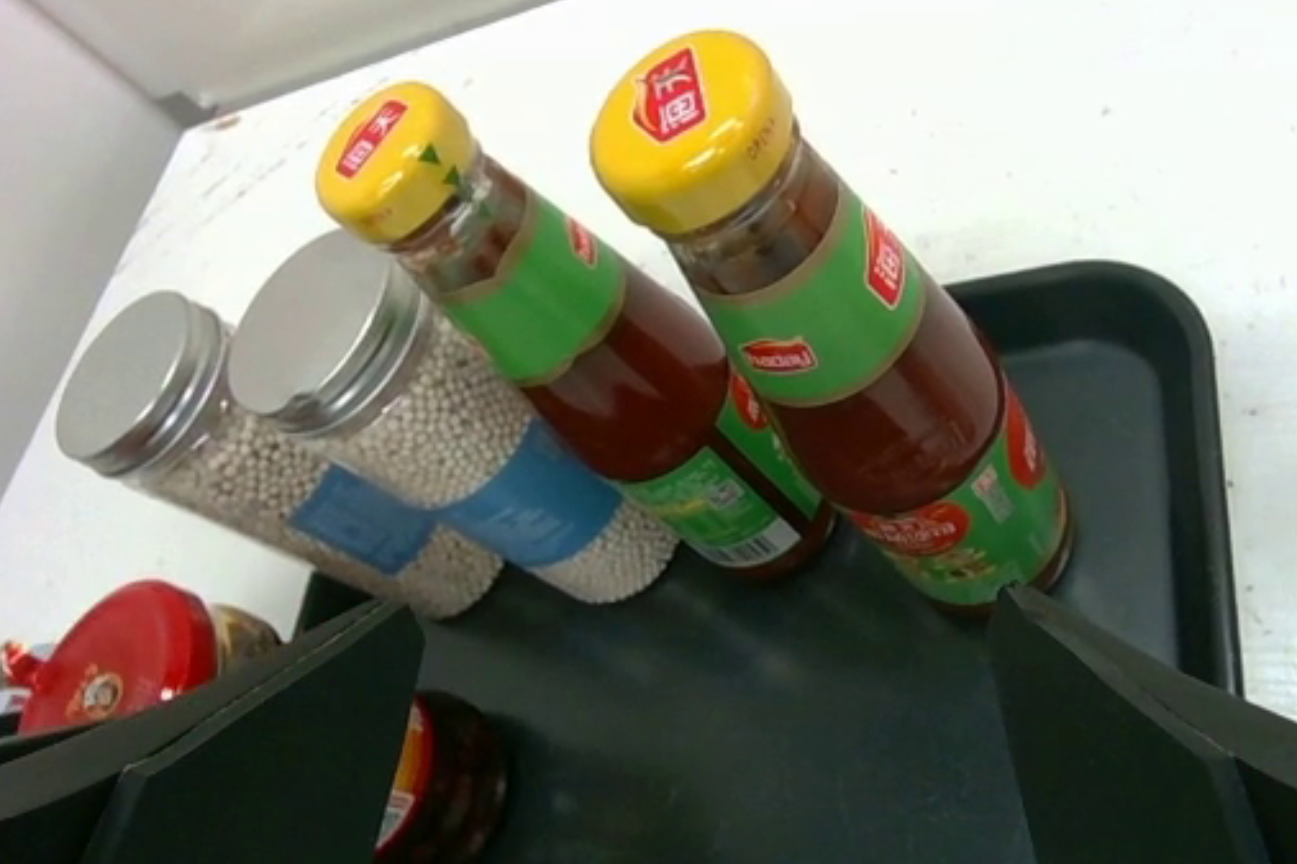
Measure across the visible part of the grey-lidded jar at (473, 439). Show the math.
Real size: about 15.4 cm
Endpoints: (258, 292), (660, 568)
Size in pixels = sqrt((660 - 258)^2 + (568 - 292)^2) = 488 px
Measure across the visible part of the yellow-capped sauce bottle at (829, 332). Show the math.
Real size: about 4.0 cm
Endpoints: (755, 389), (919, 266)
Size in pixels = sqrt((919 - 755)^2 + (389 - 266)^2) = 205 px
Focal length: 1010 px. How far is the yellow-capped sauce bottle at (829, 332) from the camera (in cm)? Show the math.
Depth = focal length * real size / size in pixels = 1010 * 4.0 / 205 = 19.7 cm
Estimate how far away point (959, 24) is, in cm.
40.9
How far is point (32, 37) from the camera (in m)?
0.71
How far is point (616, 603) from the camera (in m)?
0.37
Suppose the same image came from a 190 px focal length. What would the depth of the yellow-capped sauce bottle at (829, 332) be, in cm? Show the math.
Depth = focal length * real size / size in pixels = 190 * 4.0 / 205 = 3.7 cm
